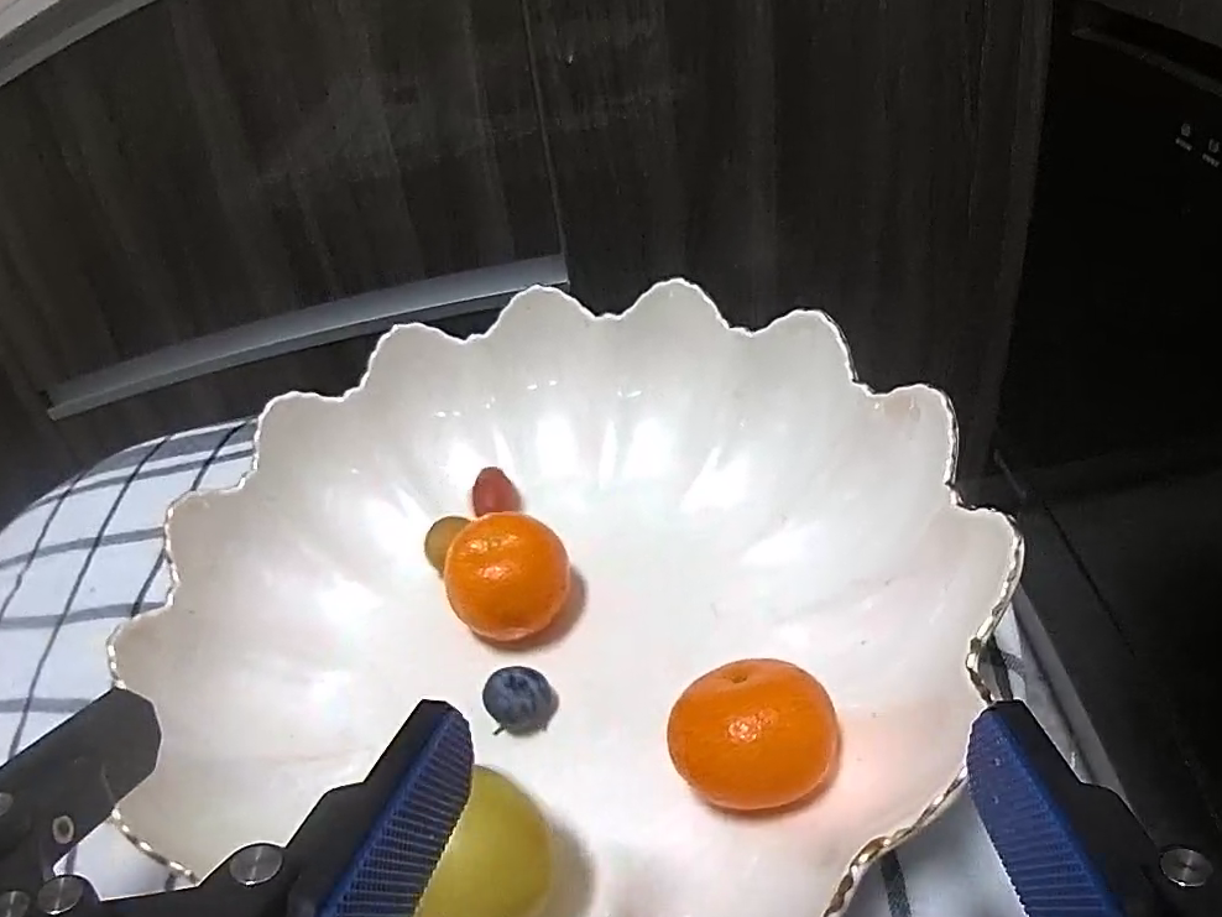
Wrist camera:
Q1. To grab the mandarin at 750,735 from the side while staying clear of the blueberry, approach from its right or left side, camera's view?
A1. right

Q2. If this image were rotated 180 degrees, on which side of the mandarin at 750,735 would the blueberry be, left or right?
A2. right

